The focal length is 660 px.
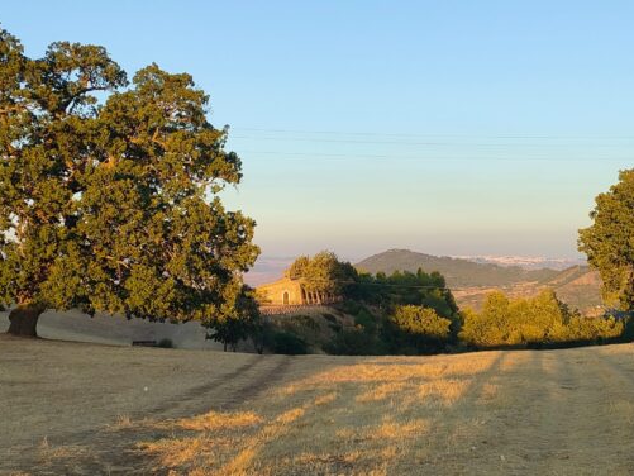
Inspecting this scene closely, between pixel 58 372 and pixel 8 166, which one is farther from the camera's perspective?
pixel 8 166

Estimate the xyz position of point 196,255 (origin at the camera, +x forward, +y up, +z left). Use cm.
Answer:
(3313, -85, 601)

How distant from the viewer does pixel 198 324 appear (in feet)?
259

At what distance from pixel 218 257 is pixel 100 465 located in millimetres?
24639

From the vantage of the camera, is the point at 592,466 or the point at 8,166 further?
the point at 8,166

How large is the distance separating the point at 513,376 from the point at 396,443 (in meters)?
12.4

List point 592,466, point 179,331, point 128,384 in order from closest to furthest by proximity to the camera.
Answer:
1. point 592,466
2. point 128,384
3. point 179,331

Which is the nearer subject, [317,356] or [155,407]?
[155,407]

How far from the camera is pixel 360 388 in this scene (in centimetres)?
2028

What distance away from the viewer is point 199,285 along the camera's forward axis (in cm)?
3360

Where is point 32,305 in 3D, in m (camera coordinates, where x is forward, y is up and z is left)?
(32.78, -3.34, 14.03)

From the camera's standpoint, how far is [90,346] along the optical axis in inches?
1316

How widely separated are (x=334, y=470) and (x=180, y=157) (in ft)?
87.8

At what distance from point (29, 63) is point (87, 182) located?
6.99 meters

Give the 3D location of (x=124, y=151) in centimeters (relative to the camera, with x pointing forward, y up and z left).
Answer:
(3450, 451, 1000)

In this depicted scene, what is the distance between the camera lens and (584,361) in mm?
28994

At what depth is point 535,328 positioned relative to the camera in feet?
256

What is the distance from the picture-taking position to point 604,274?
4775 centimetres

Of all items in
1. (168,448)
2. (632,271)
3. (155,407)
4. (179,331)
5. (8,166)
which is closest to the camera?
(168,448)

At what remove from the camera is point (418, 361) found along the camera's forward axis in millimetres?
31539

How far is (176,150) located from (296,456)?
25.7 metres

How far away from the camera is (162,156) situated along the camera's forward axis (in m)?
35.0

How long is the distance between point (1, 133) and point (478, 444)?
2795cm
